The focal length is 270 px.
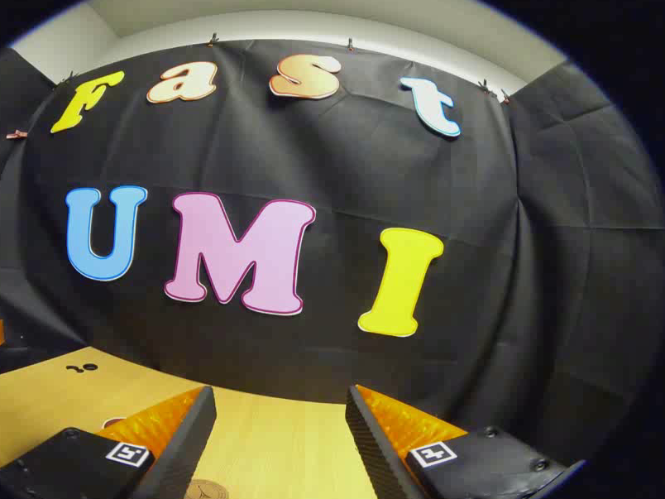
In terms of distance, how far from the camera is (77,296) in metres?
0.551

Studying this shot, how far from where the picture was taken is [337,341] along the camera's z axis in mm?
649

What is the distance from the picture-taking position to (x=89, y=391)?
392mm

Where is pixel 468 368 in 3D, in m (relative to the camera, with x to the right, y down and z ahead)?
(0.452, 0.398, 0.679)

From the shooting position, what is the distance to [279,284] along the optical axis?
2.065 feet

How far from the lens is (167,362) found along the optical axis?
0.612m

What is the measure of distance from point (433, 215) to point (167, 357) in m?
0.880

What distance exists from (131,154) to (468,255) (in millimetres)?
1005

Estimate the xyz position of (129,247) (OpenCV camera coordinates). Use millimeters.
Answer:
(-542, -22, 563)

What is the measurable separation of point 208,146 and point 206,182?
0.382 feet

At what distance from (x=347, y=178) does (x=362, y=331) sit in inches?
17.19

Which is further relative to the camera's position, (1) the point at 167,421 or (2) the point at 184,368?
(2) the point at 184,368

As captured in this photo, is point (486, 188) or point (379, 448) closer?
point (379, 448)

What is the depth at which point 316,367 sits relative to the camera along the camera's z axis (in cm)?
64.9

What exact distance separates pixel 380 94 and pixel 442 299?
2.179 feet

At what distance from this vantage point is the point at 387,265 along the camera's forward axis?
0.650m

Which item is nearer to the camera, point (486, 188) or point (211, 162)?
point (211, 162)

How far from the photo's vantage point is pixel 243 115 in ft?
1.987

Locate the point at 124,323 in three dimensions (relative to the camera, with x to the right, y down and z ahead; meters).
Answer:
(-0.614, 0.242, 0.583)

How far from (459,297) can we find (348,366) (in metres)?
0.372

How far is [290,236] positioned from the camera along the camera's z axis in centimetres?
62.6
